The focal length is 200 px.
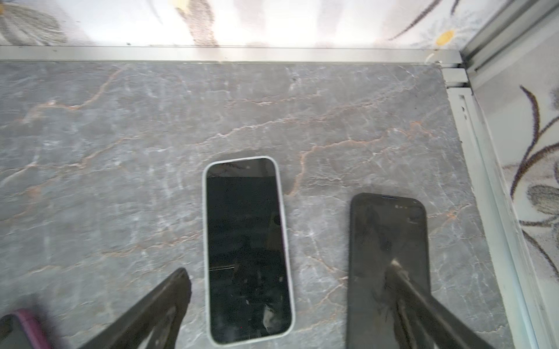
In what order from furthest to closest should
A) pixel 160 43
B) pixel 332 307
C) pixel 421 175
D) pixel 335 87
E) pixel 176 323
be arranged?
pixel 160 43 → pixel 335 87 → pixel 421 175 → pixel 332 307 → pixel 176 323

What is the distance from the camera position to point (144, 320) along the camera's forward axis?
0.07m

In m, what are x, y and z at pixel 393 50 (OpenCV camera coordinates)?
(0.152, -0.156, 0.282)

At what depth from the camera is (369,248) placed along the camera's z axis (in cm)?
18.6

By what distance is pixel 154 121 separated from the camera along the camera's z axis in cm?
21.9

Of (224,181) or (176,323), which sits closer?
(176,323)

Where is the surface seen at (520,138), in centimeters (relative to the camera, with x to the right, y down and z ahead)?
(29.7, -3.5, 25.1)

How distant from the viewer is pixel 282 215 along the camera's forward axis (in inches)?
7.43

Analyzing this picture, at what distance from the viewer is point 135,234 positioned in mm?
188

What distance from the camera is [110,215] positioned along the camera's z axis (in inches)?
7.54

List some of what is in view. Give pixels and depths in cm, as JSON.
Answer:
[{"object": "cased phone", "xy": [247, 241], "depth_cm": 18.2}, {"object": "black phone", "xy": [389, 230], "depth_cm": 19.1}]

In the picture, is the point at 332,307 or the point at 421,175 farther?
the point at 421,175

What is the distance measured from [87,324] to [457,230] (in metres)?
0.35

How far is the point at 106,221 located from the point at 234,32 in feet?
0.82

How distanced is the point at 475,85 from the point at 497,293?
0.853 ft

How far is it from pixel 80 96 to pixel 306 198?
0.900ft

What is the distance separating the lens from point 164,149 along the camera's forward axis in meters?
0.21

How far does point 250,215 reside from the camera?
0.19 meters
